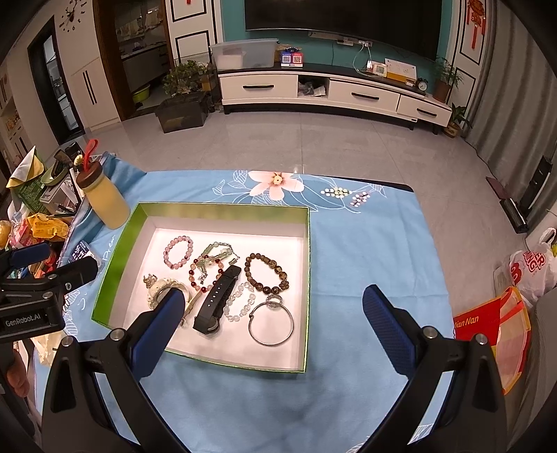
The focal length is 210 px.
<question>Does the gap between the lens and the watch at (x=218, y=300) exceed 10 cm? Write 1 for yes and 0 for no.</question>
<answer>1</answer>
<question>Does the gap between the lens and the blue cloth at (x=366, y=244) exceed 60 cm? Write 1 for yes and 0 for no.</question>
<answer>0</answer>
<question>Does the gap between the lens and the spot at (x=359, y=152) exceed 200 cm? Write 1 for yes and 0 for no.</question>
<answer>0</answer>
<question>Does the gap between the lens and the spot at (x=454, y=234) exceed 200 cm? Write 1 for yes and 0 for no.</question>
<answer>0</answer>
